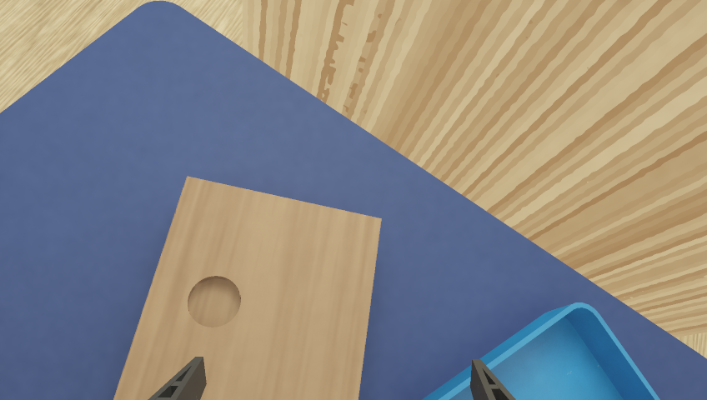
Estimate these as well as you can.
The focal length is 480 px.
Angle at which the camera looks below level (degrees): 64 deg
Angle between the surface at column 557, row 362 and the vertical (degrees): 90 deg
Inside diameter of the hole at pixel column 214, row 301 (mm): 23 millimeters
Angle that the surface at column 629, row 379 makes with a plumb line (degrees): 0 deg
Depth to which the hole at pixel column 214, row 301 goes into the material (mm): 5 millimeters
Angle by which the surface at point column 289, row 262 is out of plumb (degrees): 90 deg
